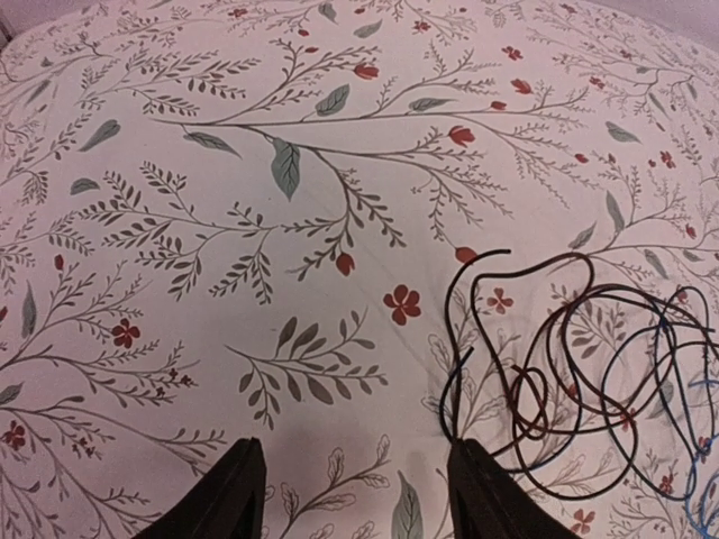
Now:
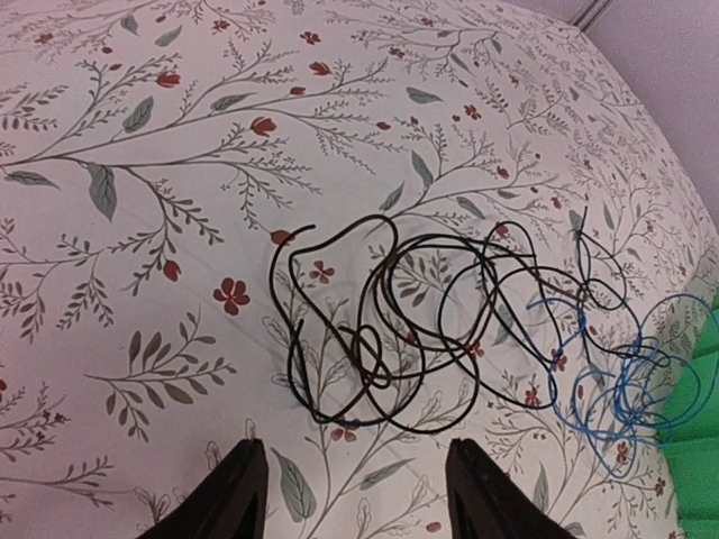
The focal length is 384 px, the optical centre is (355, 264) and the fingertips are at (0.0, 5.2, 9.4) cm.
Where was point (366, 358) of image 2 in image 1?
[528, 403]
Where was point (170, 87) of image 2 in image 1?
[367, 78]
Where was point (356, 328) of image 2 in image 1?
[523, 368]
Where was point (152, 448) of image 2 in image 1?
[274, 437]
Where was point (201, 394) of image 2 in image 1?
[344, 398]
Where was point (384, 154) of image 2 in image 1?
[580, 188]
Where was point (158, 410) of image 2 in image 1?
[294, 401]
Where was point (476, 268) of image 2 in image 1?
[651, 332]
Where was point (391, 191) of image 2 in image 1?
[582, 230]
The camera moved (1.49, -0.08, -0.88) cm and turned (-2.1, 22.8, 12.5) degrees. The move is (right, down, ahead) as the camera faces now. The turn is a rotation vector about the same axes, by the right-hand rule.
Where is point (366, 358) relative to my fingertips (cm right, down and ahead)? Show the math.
In image 1: (528, 403)
Lens distortion: too large to triangulate
Depth by eye ≈ 17.9 cm
Right of the camera = (x - centre x) · depth / focal length = (366 - 355) · 17.9 / 384 = 0.5 cm
Down from the camera = (y - centre y) · depth / focal length = (358 - 264) · 17.9 / 384 = 4.4 cm
Offset = (right, down, depth) - fingertips = (0.5, 4.4, 17.9) - (0.0, 5.2, 9.4) = (0.5, -0.8, 8.5) cm
Between the fingers? no
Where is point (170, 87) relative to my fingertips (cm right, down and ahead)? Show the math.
In image 1: (367, 78)
Lens distortion: too large to triangulate
Depth by eye ≈ 20.3 cm
Right of the camera ≈ -11.6 cm
Down from the camera ≈ -11.1 cm
Offset = (right, down, depth) - fingertips = (-11.6, -11.1, 20.3) - (0.0, 5.2, 9.4) = (-11.6, -16.3, 10.9) cm
Between the fingers? no
